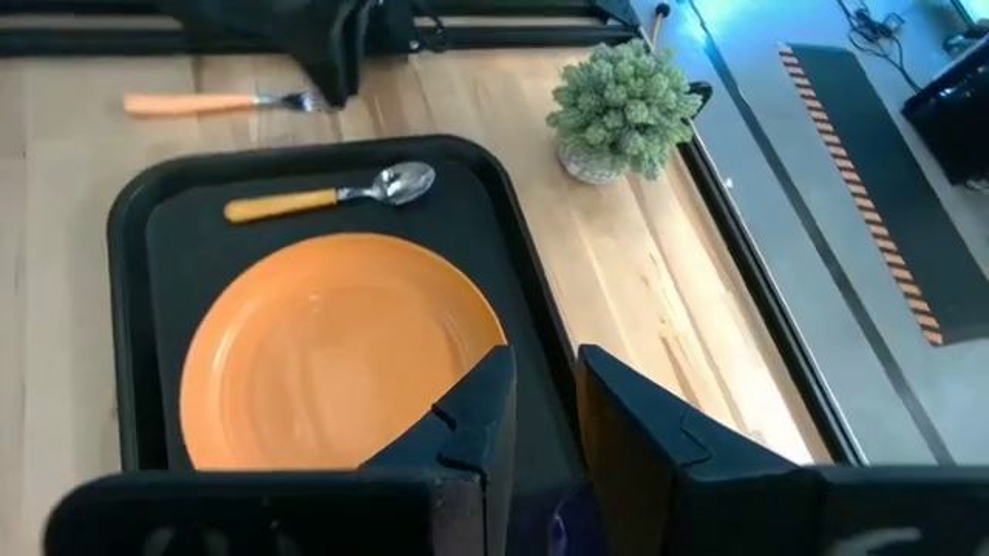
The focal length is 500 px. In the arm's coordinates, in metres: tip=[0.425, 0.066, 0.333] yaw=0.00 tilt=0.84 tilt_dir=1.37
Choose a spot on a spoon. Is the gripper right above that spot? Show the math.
Spoon: pixel (404, 179)
Spot straight below the gripper: (424, 480)
Error right in the image ≈ -0.043 m
Error up in the image ≈ 0.281 m
Image right, in the arm's axes = (cos(yaw), sin(yaw)) = (cos(0.00), sin(0.00)) = (1.000, 0.000)
Image up, in the arm's axes = (-sin(yaw), cos(yaw)) = (0.000, 1.000)
Move = error right · image right + error up · image up = -0.043 · (1.000, 0.000) + 0.281 · (0.000, 1.000) = (-0.043, 0.281) m
New position = tip + move = (0.425, 0.066) + (-0.043, 0.281) = (0.382, 0.347) m
Distance to move = √((-0.043)² + 0.281²) = 0.284 m
Lined up (within 0.02 m)? 0.284 ≥ 0.02, so no
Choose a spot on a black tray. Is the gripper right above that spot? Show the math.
Black tray: pixel (180, 252)
Spot straight below the gripper: (424, 480)
Error right in the image ≈ -0.224 m
Error up in the image ≈ 0.176 m
Image right, in the arm's axes = (cos(yaw), sin(yaw)) = (cos(0.00), sin(0.00)) = (1.000, 0.000)
Image up, in the arm's axes = (-sin(yaw), cos(yaw)) = (0.000, 1.000)
Move = error right · image right + error up · image up = -0.224 · (1.000, 0.000) + 0.176 · (0.000, 1.000) = (-0.224, 0.176) m
New position = tip + move = (0.425, 0.066) + (-0.224, 0.176) = (0.201, 0.242) m
Distance to move = √((-0.224)² + 0.176²) = 0.285 m
Lined up (within 0.02 m)? 0.285 ≥ 0.02, so no
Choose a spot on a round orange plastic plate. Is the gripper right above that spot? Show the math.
Round orange plastic plate: pixel (351, 325)
Spot straight below the gripper: (424, 480)
Error right in the image ≈ -0.073 m
Error up in the image ≈ 0.124 m
Image right, in the arm's axes = (cos(yaw), sin(yaw)) = (cos(0.00), sin(0.00)) = (1.000, 0.000)
Image up, in the arm's axes = (-sin(yaw), cos(yaw)) = (0.000, 1.000)
Move = error right · image right + error up · image up = -0.073 · (1.000, 0.000) + 0.124 · (0.000, 1.000) = (-0.073, 0.124) m
New position = tip + move = (0.425, 0.066) + (-0.073, 0.124) = (0.352, 0.190) m
Distance to move = √((-0.073)² + 0.124²) = 0.144 m
Lined up (within 0.02 m)? 0.144 ≥ 0.02, so no
